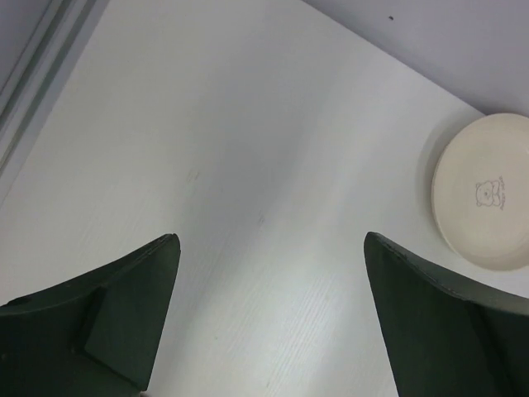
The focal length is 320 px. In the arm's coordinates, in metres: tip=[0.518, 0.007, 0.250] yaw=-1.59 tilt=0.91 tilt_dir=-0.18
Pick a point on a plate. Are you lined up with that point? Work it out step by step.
Plate: at (488, 194)
Going straight down, the gripper lands at: (234, 220)
Offset right in the image ≈ 0.327 m
Offset up in the image ≈ 0.029 m
Image right, in the arm's axes = (cos(yaw), sin(yaw)) = (cos(-1.59), sin(-1.59)) = (-0.019, -1.000)
Image up, in the arm's axes = (-sin(yaw), cos(yaw)) = (1.000, -0.019)
Move = offset right × image right + offset up × image up = 0.327 × (-0.019, -1.000) + 0.029 × (1.000, -0.019) = (0.023, -0.328) m
Target = tip + move = (0.518, 0.007) + (0.023, -0.328) = (0.541, -0.321) m
Distance to move = √(0.023² + (-0.328)²) = 0.329 m
Lined up (within 0.02 m)? 0.329 ≥ 0.02, so no
